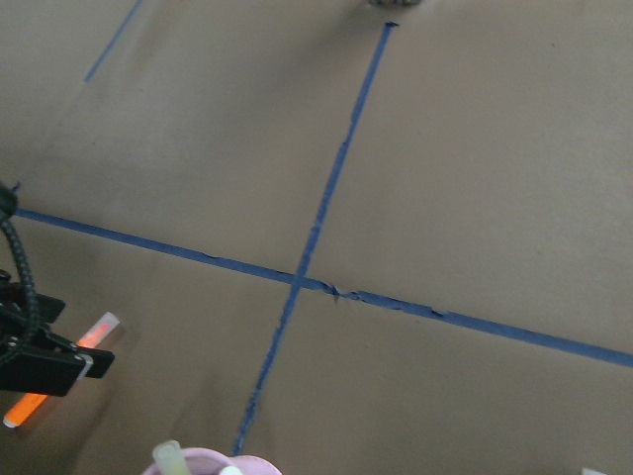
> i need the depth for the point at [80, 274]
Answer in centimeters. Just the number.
49.6
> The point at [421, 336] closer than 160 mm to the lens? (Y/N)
N
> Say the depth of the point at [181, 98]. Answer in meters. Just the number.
0.582
